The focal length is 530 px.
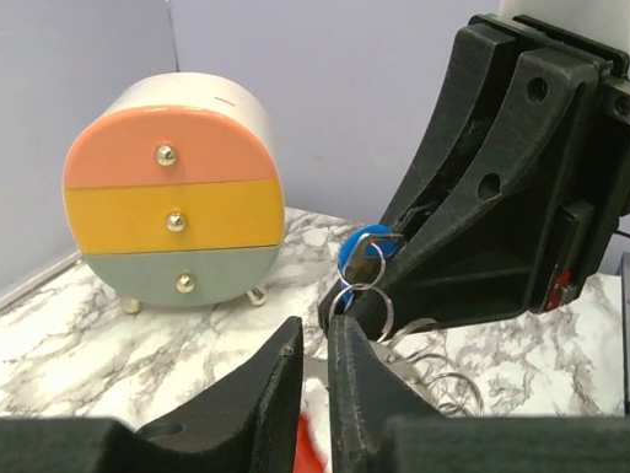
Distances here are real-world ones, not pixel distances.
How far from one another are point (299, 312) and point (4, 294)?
0.383 meters

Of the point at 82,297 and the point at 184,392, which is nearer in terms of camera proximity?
the point at 184,392

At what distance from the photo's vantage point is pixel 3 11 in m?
0.642

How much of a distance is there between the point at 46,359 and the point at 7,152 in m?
0.270

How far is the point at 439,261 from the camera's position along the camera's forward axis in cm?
18.9

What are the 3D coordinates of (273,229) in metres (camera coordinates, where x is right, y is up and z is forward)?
(-0.046, 0.008, 0.599)

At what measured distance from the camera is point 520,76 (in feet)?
0.533

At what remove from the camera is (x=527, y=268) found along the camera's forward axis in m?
0.190

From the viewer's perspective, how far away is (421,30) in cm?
72.9

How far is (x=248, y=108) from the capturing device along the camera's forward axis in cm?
62.0

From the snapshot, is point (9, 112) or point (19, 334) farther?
point (9, 112)

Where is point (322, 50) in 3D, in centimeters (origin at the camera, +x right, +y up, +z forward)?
(1.2, 27.5, 80.5)

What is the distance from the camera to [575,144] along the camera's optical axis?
164mm

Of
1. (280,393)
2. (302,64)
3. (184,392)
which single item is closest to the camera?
(280,393)

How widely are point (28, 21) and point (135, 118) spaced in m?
0.267

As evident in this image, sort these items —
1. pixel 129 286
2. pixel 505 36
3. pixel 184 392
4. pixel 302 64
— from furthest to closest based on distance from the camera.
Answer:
pixel 302 64 → pixel 129 286 → pixel 184 392 → pixel 505 36

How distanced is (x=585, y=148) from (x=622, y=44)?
3.2cm

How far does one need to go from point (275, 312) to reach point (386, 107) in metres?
0.356

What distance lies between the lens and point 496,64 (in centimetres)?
17.3

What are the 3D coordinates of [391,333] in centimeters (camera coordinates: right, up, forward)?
(2.9, -3.7, 20.2)

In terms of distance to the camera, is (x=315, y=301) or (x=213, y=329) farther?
(x=315, y=301)

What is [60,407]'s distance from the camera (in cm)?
52.9

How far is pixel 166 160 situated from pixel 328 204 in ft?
1.389
